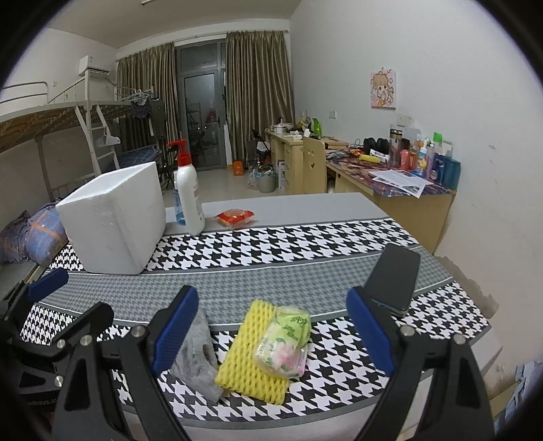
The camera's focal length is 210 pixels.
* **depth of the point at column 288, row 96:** 3.182 meters.
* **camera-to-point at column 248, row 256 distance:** 0.362 meters.
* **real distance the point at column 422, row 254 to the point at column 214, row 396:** 0.420 meters.
